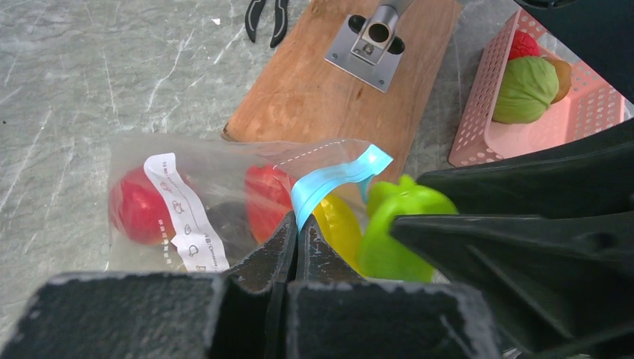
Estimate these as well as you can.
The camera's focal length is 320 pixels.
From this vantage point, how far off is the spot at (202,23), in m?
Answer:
0.426 metres
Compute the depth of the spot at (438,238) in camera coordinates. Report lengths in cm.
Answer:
14.5 centimetres
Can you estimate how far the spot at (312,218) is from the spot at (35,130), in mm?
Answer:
359 millimetres
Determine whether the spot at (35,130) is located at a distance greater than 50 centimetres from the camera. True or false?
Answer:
false
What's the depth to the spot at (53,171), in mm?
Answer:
324 millimetres
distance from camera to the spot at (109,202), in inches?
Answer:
12.8 inches
